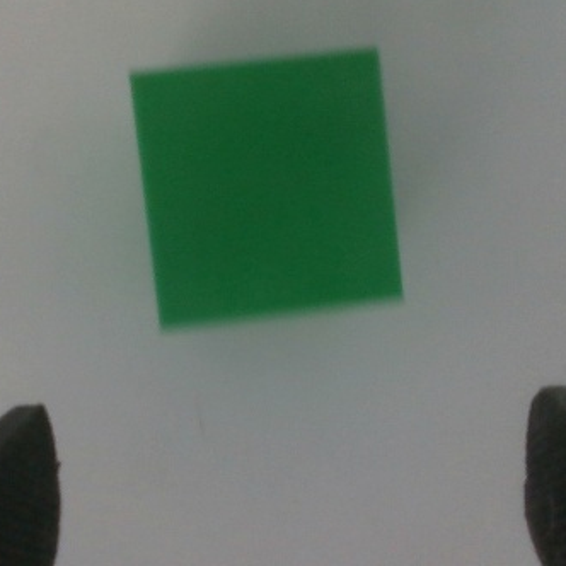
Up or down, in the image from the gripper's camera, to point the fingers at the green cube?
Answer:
It has to go up to point at the green cube.
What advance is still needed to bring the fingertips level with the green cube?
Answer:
Close to 4.8 cm.
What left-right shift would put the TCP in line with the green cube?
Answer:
Estimate: 0.7 cm to the left.
